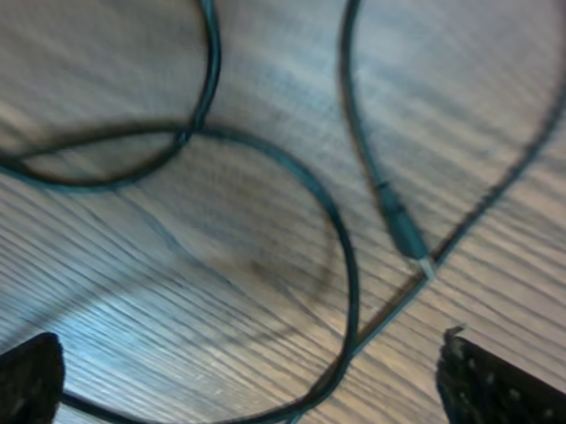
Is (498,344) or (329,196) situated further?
(498,344)

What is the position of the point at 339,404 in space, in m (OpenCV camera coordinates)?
(0.030, 0.102, 0.212)

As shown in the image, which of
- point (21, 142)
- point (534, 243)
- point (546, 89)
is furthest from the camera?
point (534, 243)

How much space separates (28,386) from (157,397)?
0.429 feet

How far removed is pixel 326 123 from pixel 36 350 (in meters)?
0.13

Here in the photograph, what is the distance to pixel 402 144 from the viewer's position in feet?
0.58

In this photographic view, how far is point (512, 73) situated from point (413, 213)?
0.07 meters

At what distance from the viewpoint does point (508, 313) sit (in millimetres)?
210

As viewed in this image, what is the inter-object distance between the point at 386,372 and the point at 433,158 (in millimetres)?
111

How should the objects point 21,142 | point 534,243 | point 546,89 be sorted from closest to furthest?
point 21,142 → point 546,89 → point 534,243

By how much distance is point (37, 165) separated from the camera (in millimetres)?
155

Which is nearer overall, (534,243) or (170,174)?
(170,174)

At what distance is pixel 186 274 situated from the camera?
0.18m

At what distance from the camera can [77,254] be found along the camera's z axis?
6.62 inches

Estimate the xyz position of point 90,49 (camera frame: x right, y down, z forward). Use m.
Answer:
(-0.073, -0.061, 0.146)

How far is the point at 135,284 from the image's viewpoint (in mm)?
176

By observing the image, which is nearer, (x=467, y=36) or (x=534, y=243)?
(x=467, y=36)

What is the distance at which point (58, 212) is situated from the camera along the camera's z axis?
162 millimetres

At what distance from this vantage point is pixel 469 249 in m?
0.20

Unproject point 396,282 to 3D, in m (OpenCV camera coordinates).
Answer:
(0.054, 0.034, 0.195)

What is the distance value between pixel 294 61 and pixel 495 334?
0.17m

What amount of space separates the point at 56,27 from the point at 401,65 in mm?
134

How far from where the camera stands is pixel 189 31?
0.492 feet
